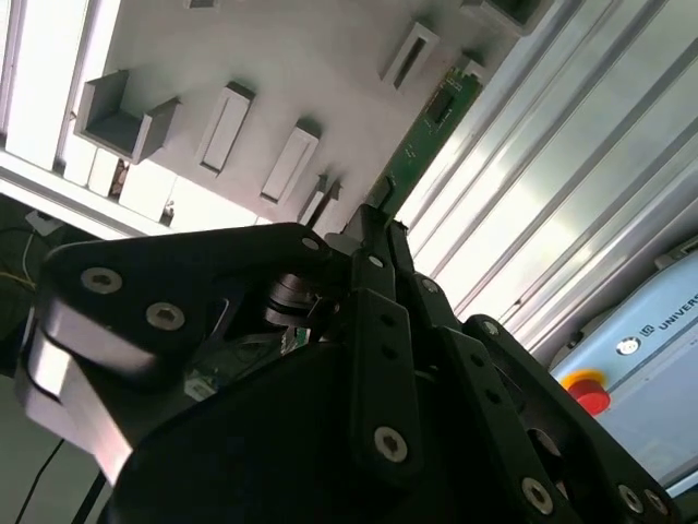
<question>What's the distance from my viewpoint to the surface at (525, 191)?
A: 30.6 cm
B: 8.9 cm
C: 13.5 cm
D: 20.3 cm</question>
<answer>A</answer>
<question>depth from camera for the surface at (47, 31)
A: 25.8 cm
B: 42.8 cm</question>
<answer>A</answer>
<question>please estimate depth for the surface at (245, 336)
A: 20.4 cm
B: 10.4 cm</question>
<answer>B</answer>
